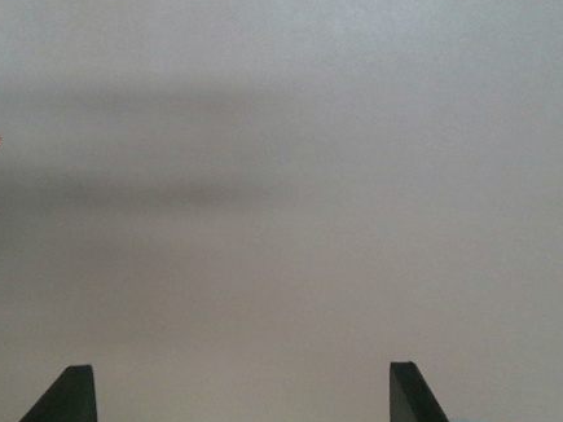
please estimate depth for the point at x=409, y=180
roughly 0.588 m
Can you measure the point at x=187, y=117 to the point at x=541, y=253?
roughly 0.459 m
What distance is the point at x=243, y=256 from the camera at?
roughly 0.619 m
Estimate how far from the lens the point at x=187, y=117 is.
roughly 0.563 m
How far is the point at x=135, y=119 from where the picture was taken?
roughly 0.564 m
